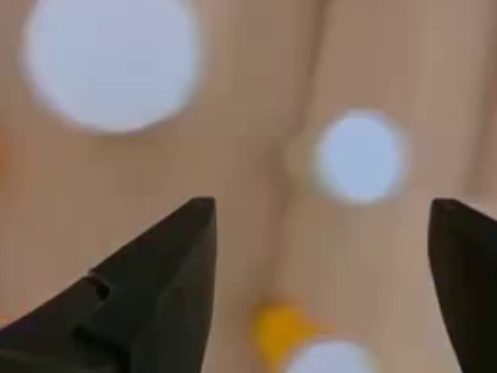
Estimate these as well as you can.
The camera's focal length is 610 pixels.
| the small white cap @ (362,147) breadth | 3 cm |
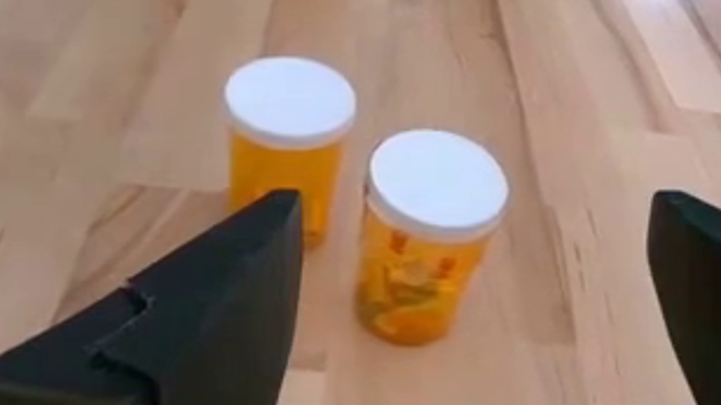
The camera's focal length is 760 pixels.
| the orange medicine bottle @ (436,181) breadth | 4 cm |
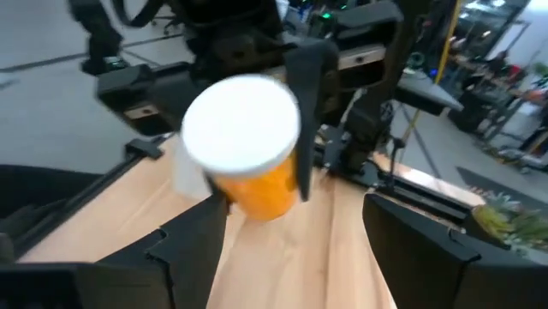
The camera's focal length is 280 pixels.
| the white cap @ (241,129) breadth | 5 cm |
